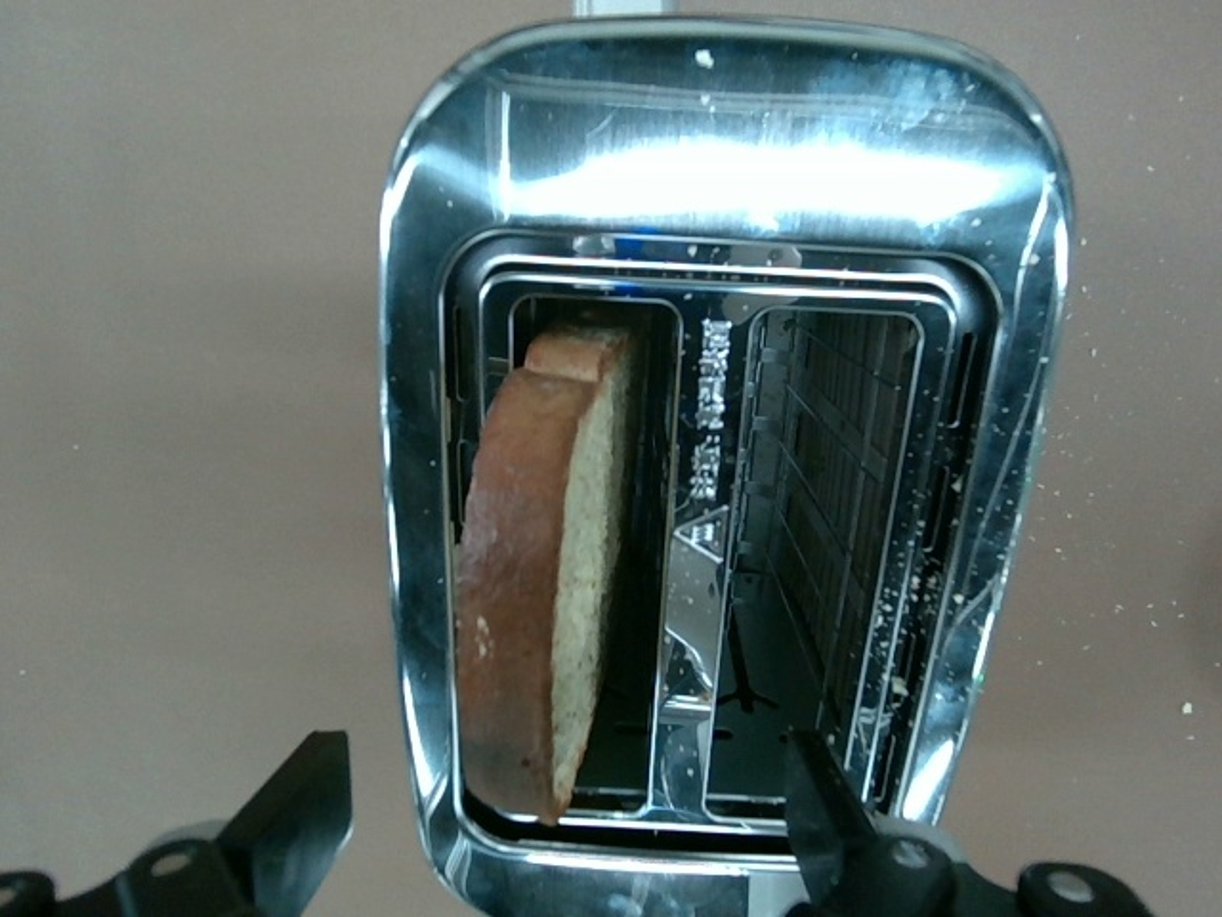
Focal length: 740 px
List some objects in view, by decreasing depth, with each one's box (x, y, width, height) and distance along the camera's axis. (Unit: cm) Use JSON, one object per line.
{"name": "silver metal toaster", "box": [380, 19, 691, 898], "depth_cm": 15.0}
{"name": "bread slice", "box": [454, 329, 178, 494], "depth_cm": 13.0}

